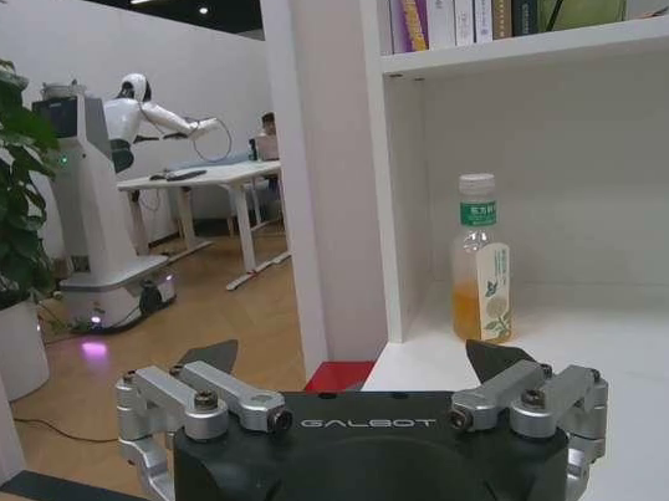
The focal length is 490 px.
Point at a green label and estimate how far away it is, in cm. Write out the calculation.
Pixel: (476, 214)
Edge pixels: (460, 215), (495, 213)
Apparent span = √((495 - 460)² + (215 - 213)²) = 35 px
Actual span ≈ 3.9 cm
Depth = focal length × actual span / apparent span = 490 × 3.9 / 35 = 54.6 cm
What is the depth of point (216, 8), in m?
5.741
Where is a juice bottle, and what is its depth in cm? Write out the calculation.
Pixel: (479, 257)
Edge pixels: (451, 259), (508, 257)
Apparent span = √((508 - 451)² + (259 - 257)²) = 57 px
Actual span ≈ 6.5 cm
Depth = focal length × actual span / apparent span = 490 × 6.5 / 57 = 55.9 cm
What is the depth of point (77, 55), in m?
3.901
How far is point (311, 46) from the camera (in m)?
0.814
